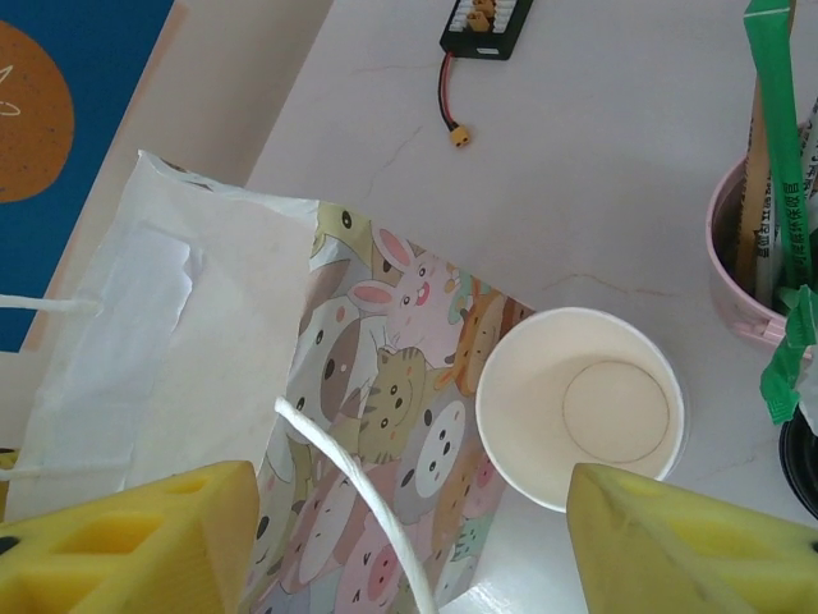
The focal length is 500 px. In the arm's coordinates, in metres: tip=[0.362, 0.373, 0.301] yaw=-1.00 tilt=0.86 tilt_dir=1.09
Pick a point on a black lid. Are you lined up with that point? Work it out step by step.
Black lid: at (796, 444)
Going straight down, the gripper lands at: (617, 453)
Gap right in the picture ≈ 0.087 m
Gap up in the picture ≈ 0.006 m
Picture right, in the arm's axes = (cos(yaw), sin(yaw)) = (cos(-1.00), sin(-1.00)) = (0.540, -0.841)
Picture up, in the arm's axes = (-sin(yaw), cos(yaw)) = (0.841, 0.540)
Move = gap right * picture right + gap up * picture up = 0.087 * (0.540, -0.841) + 0.006 * (0.841, 0.540) = (0.052, -0.070) m
New position = tip + move = (0.362, 0.373) + (0.052, -0.070) = (0.414, 0.303) m
Distance to move = sqrt(0.052^2 + (-0.070)^2) = 0.087 m
Lined up (within 0.02 m)? 0.087 >= 0.02, so no
